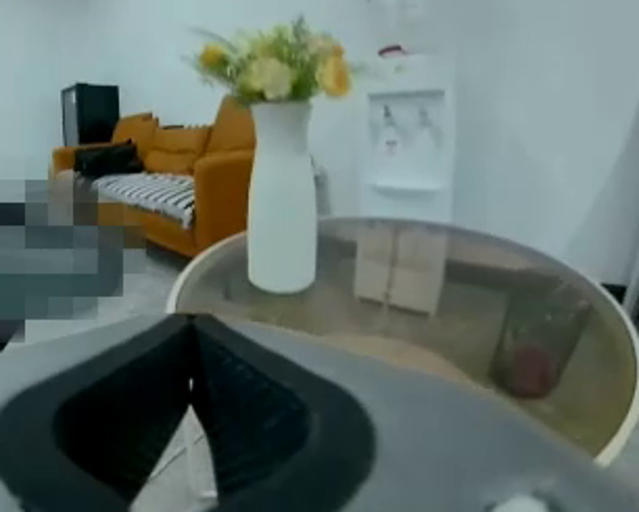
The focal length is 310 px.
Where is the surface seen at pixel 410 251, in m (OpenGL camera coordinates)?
(0.163, 0.004, -0.607)

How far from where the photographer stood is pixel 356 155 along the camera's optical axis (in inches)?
56.38

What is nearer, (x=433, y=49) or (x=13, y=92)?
(x=433, y=49)

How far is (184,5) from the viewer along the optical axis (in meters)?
1.44

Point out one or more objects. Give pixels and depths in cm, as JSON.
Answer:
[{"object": "table", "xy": [464, 312], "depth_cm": 45.1}]

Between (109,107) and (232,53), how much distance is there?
8.110ft

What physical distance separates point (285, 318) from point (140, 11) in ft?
8.22

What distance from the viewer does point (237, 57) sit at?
1.045ft

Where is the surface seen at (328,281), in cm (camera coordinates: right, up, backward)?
(1.4, -3.7, -49.7)

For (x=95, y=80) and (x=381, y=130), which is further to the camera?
(x=95, y=80)

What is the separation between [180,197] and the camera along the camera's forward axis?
3.801ft

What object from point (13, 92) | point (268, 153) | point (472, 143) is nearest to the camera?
point (268, 153)

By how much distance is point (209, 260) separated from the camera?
50.5cm

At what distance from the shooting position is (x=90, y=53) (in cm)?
197.9

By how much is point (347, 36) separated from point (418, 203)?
2.619 feet

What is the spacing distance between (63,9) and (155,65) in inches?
61.33

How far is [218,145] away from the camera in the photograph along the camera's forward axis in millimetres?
1498

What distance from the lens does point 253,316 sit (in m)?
0.40
